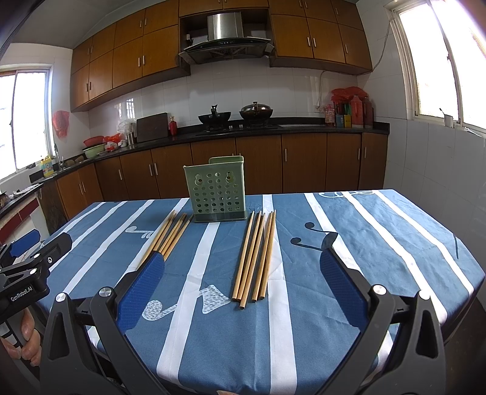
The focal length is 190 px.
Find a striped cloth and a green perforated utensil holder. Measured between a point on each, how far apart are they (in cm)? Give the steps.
Striped cloth: pixel (284, 345), depth ≈ 16.2 cm
Green perforated utensil holder: pixel (215, 184), depth ≈ 40.1 cm
Gap in the image plane ≈ 22.4 cm
Depth gap = 40.1 - 16.2 = 23.9 cm
Total distance = √(gap in the image plane² + depth gap²) = √(22.4² + 23.9²) = 32.8 cm
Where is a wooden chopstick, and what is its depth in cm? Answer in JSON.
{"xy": [248, 229], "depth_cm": 38.6}
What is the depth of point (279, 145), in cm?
145.3
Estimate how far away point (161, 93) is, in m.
1.747
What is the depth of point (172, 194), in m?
1.611
